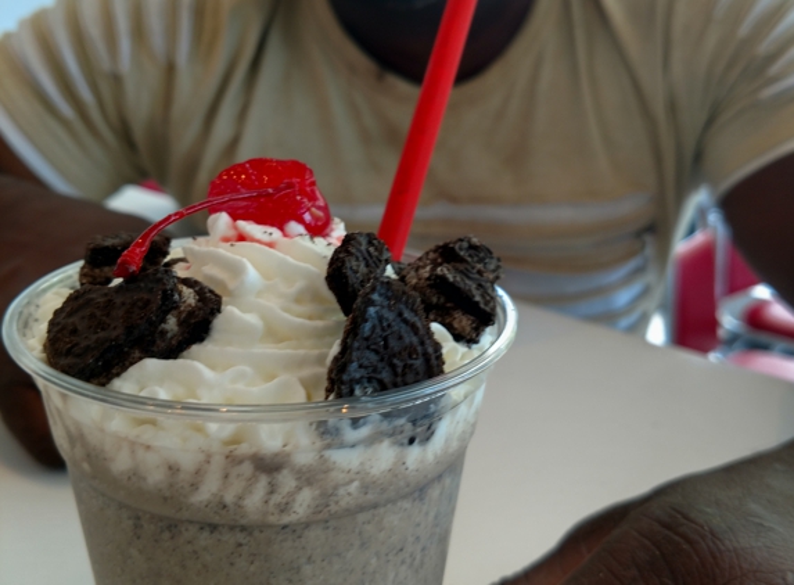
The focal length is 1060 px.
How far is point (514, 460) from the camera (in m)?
0.286
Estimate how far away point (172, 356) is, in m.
0.189
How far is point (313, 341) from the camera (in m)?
0.196
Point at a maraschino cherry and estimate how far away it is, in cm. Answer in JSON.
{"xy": [250, 203], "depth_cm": 21.6}
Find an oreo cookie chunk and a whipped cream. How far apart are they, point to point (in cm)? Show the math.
Oreo cookie chunk: pixel (128, 323), depth ≈ 18.4 cm
Whipped cream: pixel (254, 322), depth ≈ 19.5 cm
Offset in the image plane ≈ 2.0 cm
Depth offset = 19.5 − 18.4 = 1.1 cm
Distance = √(offset in the image plane² + depth offset²) = √(2.0² + 1.1²) = 2.3 cm
